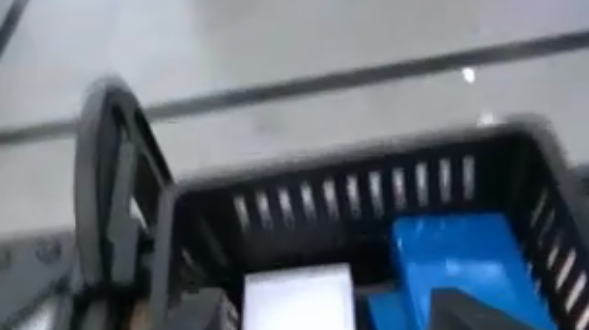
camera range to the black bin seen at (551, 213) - 165 mm
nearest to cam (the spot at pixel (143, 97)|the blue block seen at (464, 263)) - the blue block seen at (464, 263)
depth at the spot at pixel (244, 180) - 184 mm
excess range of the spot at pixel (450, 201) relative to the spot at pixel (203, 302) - 92 mm
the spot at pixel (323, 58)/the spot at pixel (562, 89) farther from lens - the spot at pixel (323, 58)
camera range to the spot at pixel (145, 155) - 254 mm
